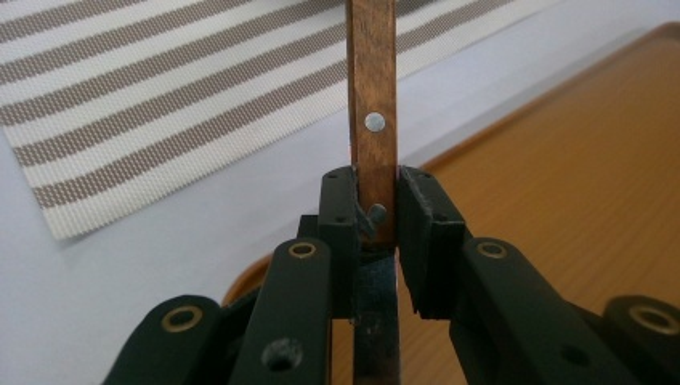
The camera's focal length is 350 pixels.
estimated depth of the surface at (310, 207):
16.9 centimeters.
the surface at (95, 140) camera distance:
16.0 centimeters.
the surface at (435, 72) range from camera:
21.0 centimeters.
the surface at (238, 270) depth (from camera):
15.5 centimeters.
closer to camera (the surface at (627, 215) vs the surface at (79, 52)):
The surface at (79, 52).
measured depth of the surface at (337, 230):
7.4 centimeters.
